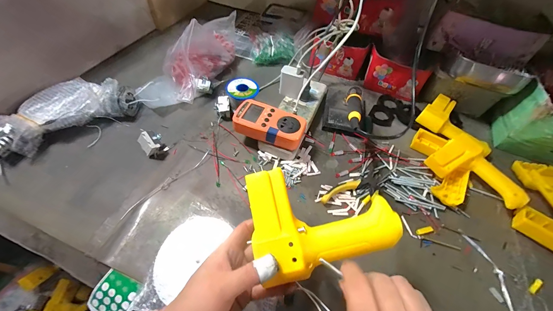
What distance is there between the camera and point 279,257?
0.766ft

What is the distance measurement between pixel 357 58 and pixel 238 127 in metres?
0.360

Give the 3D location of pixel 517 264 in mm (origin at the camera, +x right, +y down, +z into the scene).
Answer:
(377, 170, 371)

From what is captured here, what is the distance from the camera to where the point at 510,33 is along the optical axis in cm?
48.5

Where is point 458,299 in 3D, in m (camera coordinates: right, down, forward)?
(0.265, 0.210, 0.345)

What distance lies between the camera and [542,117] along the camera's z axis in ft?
1.456

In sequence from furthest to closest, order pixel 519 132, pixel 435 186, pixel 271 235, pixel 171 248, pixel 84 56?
pixel 84 56, pixel 519 132, pixel 435 186, pixel 171 248, pixel 271 235

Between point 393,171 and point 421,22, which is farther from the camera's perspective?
point 421,22

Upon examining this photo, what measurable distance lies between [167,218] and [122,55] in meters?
0.493

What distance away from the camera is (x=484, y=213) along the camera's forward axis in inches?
16.64

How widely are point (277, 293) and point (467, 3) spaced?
0.698 meters

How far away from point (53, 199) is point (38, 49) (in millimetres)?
317

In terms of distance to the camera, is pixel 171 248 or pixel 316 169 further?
pixel 316 169

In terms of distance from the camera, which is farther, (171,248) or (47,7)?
(47,7)

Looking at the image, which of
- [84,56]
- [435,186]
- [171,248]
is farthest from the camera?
[84,56]

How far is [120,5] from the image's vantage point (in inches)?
22.70

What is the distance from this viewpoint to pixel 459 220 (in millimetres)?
417

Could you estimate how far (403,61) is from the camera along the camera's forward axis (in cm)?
62.8

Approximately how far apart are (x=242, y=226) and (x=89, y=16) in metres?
0.608

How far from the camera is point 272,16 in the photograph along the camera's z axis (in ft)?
2.228

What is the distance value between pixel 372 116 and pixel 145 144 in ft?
1.568

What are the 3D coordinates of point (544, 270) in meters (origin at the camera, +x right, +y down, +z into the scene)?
(0.414, 0.177, 0.366)

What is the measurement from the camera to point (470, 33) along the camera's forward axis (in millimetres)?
514
